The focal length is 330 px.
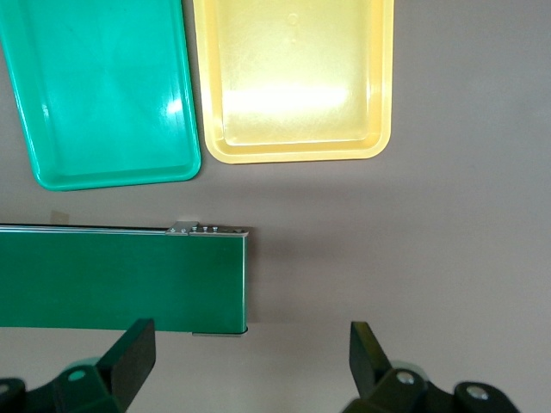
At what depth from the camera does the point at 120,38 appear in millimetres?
472

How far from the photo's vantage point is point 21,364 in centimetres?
58.6

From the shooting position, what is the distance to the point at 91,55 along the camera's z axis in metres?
0.48

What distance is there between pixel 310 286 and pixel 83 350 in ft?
1.36

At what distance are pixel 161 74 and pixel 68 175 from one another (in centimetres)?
21.4

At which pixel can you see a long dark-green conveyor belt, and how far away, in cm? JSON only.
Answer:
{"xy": [113, 275], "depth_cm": 47.3}

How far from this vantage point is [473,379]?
23.06 inches

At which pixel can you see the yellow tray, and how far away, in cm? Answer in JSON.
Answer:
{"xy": [292, 87], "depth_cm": 48.6}

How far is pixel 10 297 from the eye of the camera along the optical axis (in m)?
0.48

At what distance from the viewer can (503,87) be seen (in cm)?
48.3

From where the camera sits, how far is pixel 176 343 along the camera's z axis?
1.887ft

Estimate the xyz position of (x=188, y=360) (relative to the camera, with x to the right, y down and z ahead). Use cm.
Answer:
(-15.8, 27.0, 58.3)

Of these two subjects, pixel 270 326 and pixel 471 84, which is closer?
pixel 471 84

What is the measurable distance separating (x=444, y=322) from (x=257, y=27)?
1.825 feet

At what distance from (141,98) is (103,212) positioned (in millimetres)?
190

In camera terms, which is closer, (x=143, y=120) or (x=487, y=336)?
(x=143, y=120)

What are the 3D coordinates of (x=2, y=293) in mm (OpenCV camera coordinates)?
(-400, 125, 480)

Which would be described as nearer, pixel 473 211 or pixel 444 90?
pixel 444 90

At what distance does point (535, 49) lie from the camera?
47.2cm
